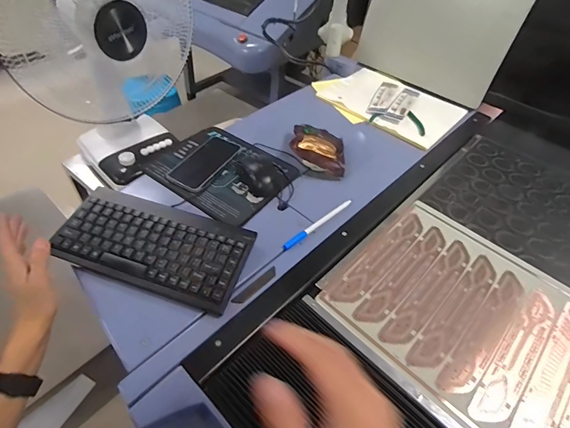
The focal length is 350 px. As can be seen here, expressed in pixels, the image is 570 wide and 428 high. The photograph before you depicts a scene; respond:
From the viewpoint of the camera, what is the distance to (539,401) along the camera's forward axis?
45.1 cm

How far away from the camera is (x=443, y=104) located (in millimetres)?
929

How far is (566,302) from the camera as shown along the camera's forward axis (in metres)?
0.55

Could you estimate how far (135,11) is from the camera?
0.77 metres

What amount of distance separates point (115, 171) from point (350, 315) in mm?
845

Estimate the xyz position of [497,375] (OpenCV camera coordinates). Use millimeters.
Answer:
(270, 207, 468)

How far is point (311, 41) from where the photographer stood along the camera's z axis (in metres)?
1.56

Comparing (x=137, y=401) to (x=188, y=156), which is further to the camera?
(x=188, y=156)

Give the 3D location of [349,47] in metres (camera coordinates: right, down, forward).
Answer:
(0.220, -0.577, 1.232)

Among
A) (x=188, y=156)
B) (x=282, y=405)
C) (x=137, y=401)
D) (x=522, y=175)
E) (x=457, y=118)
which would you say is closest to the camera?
(x=282, y=405)

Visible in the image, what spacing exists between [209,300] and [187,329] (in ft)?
0.16

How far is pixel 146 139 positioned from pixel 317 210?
68.7cm

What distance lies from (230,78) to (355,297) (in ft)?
7.07

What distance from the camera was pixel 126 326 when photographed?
1.482 ft

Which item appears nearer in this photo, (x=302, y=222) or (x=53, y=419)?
(x=302, y=222)

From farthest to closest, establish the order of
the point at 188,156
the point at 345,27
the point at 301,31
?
the point at 301,31 > the point at 345,27 > the point at 188,156

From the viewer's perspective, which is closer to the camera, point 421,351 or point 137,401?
point 137,401

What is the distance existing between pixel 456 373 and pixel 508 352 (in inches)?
3.27

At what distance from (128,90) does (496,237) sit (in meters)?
0.93

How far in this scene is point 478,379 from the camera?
462 millimetres

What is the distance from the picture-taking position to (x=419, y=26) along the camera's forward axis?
945 millimetres

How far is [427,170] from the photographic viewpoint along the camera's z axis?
2.431 feet

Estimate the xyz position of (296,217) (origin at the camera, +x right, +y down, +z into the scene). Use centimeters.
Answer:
(1.8, 0.6, 61.5)
